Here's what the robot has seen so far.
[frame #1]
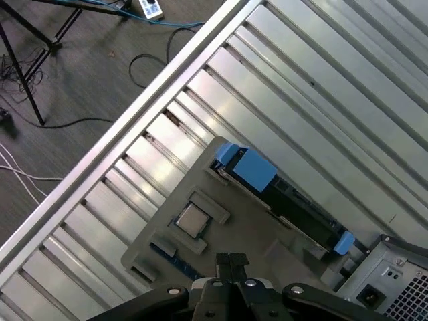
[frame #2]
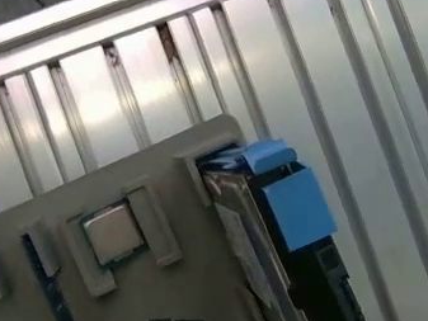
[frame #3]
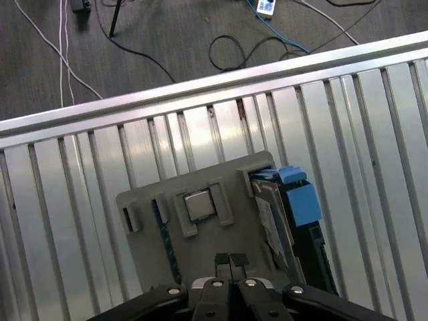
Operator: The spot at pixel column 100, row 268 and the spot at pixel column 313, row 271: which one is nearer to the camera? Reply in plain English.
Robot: The spot at pixel column 313, row 271 is nearer.
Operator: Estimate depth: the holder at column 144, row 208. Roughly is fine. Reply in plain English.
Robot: Around 33 cm.
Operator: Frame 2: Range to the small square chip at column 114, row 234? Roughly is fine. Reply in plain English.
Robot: That's 32 cm.
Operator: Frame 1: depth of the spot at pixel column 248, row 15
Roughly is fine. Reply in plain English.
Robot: Depth: 36 cm.
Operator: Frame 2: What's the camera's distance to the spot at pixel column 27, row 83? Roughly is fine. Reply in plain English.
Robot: The spot at pixel column 27, row 83 sits about 33 cm away.
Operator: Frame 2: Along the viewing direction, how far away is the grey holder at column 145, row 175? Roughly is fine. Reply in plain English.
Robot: I'd estimate 33 cm.
